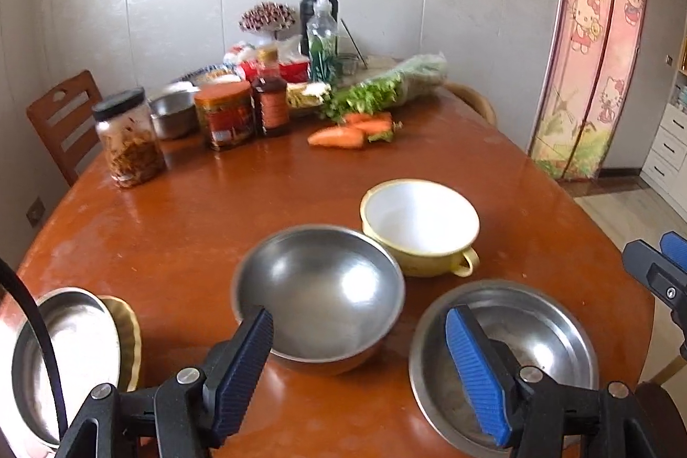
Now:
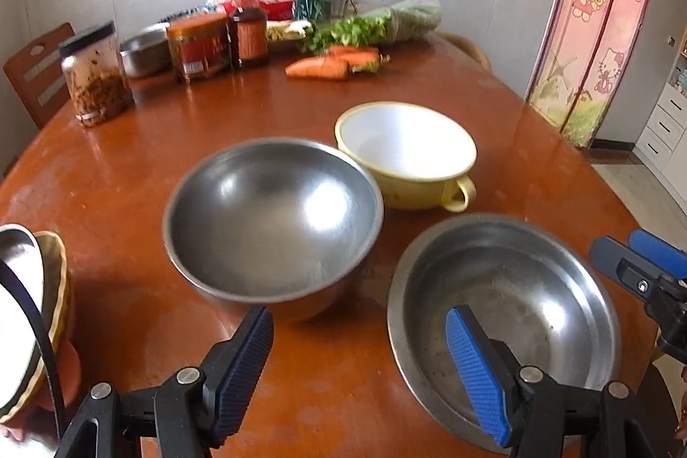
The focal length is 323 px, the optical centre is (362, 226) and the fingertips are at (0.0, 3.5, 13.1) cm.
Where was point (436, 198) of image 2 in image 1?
[447, 266]
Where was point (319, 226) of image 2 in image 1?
[355, 300]
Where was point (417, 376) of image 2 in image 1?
[433, 410]
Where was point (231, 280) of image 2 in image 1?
[286, 344]
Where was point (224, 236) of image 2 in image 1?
[279, 309]
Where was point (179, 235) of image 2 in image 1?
[244, 310]
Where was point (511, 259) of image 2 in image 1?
[508, 315]
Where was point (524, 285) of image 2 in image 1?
[520, 335]
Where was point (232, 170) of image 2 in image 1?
[281, 253]
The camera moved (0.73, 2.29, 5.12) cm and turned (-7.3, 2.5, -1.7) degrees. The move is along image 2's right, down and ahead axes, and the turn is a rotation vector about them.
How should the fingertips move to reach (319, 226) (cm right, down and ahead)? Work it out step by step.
In image 1: (355, 300)
Lens distortion: small
Without the rotation = (355, 300) rotated by (7.3, -2.5, 1.7) degrees = (340, 257)
Parallax in y = 257 - 226 = 31 px
Pixels from centre = 257 - 226 = 31 px
Depth = (focal length * move down - pixels from centre * move ahead) / parallax = (323 * 2.29 - 31 * 5.12) / 31 = (739.67 - 158.72) / 31 = 580.95 / 31 = 18.7 cm
Right of the camera = (x - centre x) * depth / focal length = (319 - 362) * 18.7 / 323 = -2.5 cm
Down from the camera = (y - centre y) * depth / focal length = (226 - 226) * 18.7 / 323 = 0.0 cm
Offset = (right, down, depth) - fingertips = (-2.5, 0.0, 18.7) - (0.0, 3.5, 13.1) = (-2.5, -3.5, 5.6) cm
Between the fingers? no
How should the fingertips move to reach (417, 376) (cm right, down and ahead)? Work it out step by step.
In image 1: (433, 410)
Lens distortion: too large to triangulate
Depth ≈ 12.5 cm
Right of the camera ≈ 2.3 cm
Down from the camera ≈ 6.4 cm
Offset = (right, down, depth) - fingertips = (2.3, 6.4, 12.5) - (0.0, 3.5, 13.1) = (2.3, 2.9, -0.6) cm
Between the fingers? no
